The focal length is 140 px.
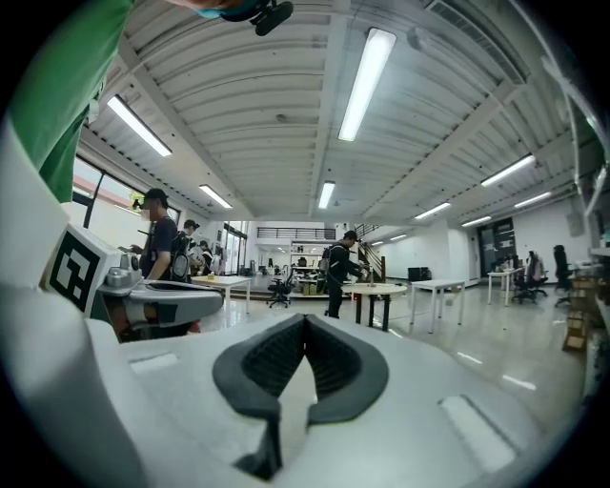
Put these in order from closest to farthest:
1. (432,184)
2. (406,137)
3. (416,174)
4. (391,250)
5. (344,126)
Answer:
1. (344,126)
2. (406,137)
3. (416,174)
4. (432,184)
5. (391,250)

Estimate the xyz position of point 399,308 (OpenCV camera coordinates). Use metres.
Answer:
(2.345, 1.602, 3.018)

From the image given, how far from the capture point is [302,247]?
175.40 inches

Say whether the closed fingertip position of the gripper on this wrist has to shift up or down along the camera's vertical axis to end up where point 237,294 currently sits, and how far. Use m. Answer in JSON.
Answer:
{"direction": "down", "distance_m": 1.556}

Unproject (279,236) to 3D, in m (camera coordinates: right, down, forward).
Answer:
(-0.956, -0.267, 5.213)

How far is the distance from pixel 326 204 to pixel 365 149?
161.5 cm

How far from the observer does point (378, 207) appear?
382.2 cm

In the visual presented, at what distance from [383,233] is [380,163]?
348.9 centimetres

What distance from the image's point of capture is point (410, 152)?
6.106 feet

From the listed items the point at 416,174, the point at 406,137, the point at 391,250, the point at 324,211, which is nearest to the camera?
the point at 406,137

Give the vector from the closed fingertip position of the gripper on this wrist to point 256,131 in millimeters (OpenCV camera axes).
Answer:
(-687, -1663, 1560)

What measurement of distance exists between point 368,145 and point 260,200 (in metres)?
3.073

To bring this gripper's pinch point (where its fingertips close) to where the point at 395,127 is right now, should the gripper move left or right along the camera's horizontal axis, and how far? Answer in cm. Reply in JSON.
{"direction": "right", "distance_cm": 124.7}

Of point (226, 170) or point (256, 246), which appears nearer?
point (226, 170)

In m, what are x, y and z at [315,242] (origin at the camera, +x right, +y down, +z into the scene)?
(0.320, -0.047, 4.431)

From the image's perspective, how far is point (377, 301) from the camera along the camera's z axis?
3.807 m

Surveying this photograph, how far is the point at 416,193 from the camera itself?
3.068 m

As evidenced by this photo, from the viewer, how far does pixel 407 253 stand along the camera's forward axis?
4976 millimetres

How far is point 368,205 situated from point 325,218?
1472 millimetres

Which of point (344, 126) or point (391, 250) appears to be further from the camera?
point (391, 250)

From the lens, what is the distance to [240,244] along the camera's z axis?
194.60 inches

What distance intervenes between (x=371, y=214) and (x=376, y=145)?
278.1 cm

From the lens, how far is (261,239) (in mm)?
5138

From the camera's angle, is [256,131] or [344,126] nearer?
[344,126]

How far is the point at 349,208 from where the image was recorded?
439.6cm

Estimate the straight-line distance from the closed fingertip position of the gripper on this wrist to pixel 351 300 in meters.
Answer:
4.592

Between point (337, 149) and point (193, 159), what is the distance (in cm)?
260.9
